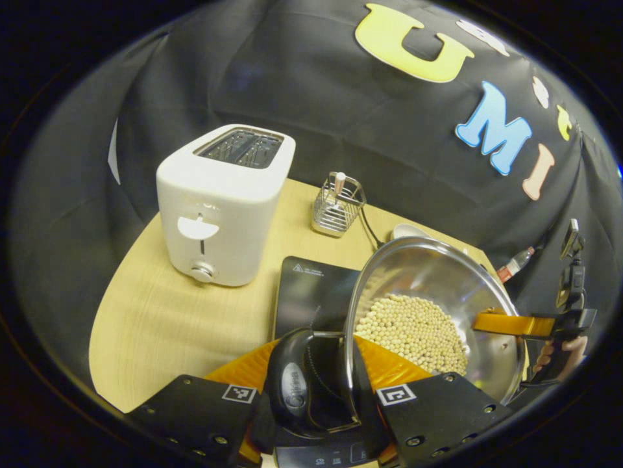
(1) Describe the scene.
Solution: A gripper holds the black handle of a metal pan over a light wooden table, with small pale beans or balls inside the pan. A two-tone kitchen setup surrounds it, including a toaster, a small wire basket and a dark flat cooktop. Behind the table hangs dark fabric decorated with colorful letters.
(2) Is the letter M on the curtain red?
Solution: No, it's blue.
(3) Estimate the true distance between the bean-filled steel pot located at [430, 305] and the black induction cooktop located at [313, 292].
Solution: 6.4 inches
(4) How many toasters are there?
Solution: Just one.
